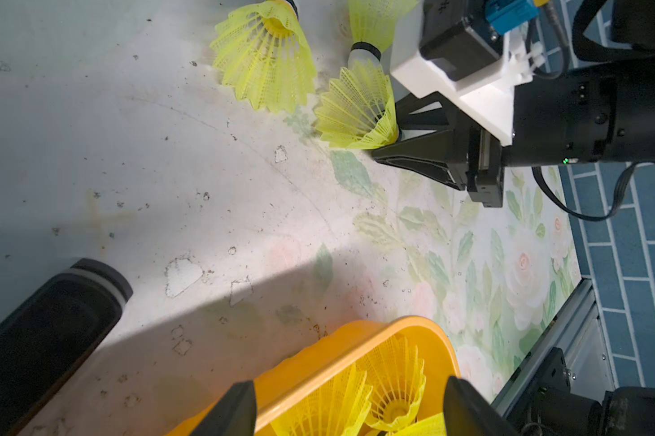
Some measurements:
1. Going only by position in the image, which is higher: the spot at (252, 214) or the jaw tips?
the spot at (252, 214)
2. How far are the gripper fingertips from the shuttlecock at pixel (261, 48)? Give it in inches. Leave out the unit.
7.6
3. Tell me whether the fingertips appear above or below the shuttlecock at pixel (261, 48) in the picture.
below
